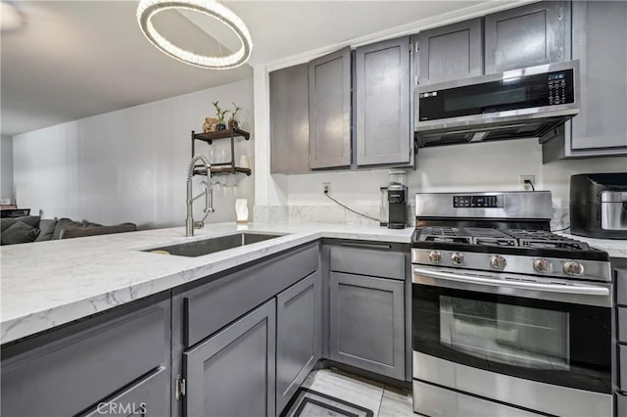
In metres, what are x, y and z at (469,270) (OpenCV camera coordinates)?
(0.77, 0.31, 1.28)

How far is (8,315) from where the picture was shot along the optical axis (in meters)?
0.42

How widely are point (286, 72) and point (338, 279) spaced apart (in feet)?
5.69

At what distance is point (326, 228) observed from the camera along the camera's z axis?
73.0 inches

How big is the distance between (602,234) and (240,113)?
2.89 meters

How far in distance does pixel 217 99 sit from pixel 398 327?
2.82 metres

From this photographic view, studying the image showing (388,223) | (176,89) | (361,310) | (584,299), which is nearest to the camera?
(584,299)

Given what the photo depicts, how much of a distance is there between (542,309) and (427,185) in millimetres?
1060

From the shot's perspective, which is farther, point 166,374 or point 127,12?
point 127,12

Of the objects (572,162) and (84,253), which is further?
(572,162)

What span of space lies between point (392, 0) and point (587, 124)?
1.30 metres

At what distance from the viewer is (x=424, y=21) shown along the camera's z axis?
1.69 metres

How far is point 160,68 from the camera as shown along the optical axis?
8.18ft

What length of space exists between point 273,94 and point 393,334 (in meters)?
2.05

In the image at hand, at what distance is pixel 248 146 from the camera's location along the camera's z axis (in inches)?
105

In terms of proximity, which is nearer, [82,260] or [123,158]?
[82,260]

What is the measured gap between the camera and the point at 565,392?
3.69 ft

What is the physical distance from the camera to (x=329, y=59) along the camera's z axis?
1994 mm

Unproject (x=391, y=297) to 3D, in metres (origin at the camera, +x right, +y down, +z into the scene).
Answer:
(0.46, 0.52, 1.52)

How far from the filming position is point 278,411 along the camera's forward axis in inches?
47.2

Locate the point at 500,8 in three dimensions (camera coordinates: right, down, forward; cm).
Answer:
(112, -120, 155)

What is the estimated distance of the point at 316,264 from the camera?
1648 mm

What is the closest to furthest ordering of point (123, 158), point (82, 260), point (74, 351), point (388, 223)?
point (74, 351)
point (82, 260)
point (388, 223)
point (123, 158)
